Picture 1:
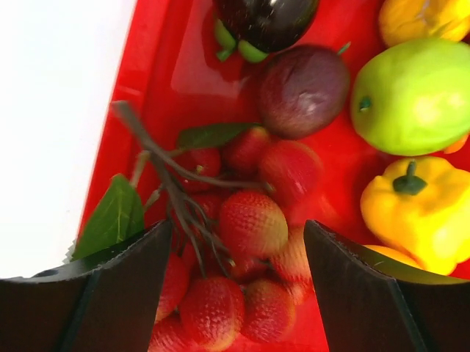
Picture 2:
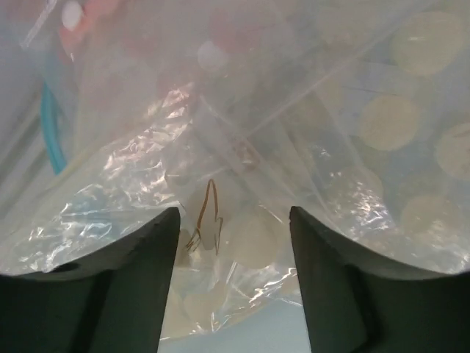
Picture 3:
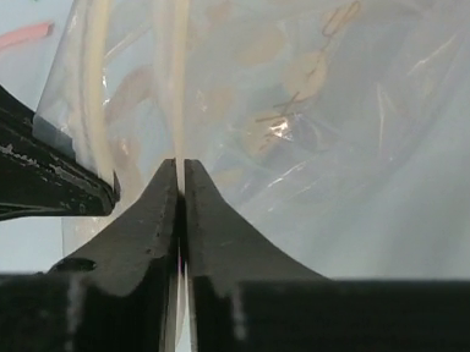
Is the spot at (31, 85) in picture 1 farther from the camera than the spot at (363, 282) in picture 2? yes
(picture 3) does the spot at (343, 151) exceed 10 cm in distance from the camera yes
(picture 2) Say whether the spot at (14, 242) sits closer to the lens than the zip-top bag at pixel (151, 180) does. no
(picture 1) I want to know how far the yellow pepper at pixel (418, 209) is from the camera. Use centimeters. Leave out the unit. 19.3
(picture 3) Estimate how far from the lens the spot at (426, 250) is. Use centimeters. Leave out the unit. 29.2
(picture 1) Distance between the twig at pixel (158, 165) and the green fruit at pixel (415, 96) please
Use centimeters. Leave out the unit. 16.0
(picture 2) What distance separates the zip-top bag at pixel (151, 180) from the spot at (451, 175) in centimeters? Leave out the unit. 17.2
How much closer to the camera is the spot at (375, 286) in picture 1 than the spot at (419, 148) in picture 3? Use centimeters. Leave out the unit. 24.3
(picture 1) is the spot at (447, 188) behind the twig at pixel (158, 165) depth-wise yes
